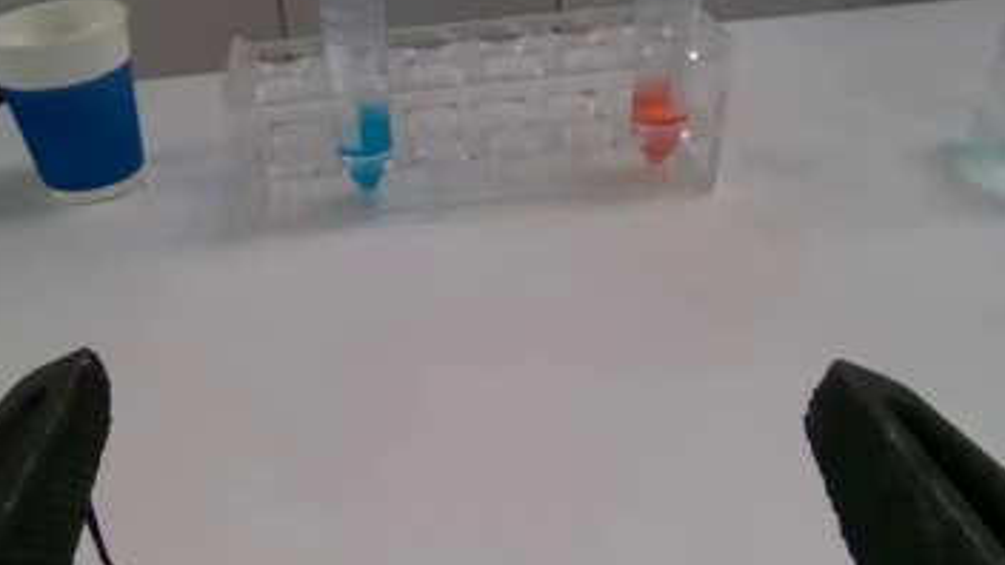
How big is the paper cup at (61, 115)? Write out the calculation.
True size ≈ 10.4 cm
Edges: (48, 4), (72, 200)
Size in the image = √((72 − 48)² + (200 − 4)²) = 197 px
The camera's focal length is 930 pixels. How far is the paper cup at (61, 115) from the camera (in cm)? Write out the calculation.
Distance from the camera = focal length × true size ÷ size in the image = 930 × 10.4 ÷ 197 = 49.1 cm
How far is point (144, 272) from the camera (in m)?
0.448
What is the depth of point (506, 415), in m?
0.346
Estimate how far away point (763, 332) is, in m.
0.371
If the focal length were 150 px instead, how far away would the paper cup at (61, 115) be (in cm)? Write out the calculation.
Distance from the camera = focal length × true size ÷ size in the image = 150 × 10.4 ÷ 197 = 7.9 cm
